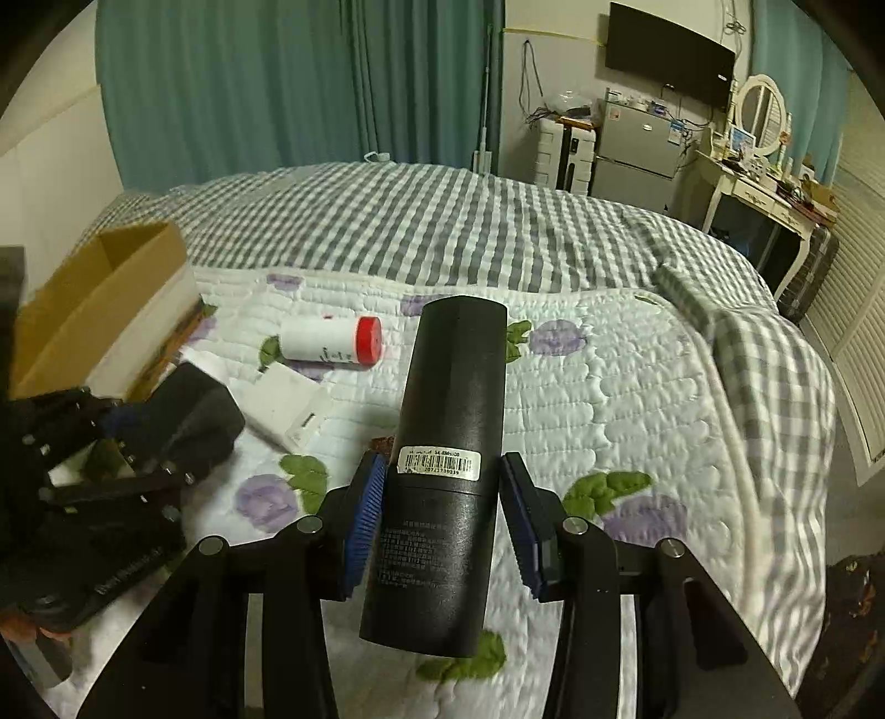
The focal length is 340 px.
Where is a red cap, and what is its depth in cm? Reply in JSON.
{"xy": [370, 340], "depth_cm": 23.9}
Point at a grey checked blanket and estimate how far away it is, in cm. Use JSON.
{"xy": [443, 233], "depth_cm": 32.3}
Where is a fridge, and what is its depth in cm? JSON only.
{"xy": [636, 150], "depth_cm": 113.3}
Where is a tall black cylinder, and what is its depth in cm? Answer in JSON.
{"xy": [448, 443], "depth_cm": 11.3}
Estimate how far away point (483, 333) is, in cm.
14.2
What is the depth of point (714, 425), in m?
0.131
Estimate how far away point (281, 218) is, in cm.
35.3
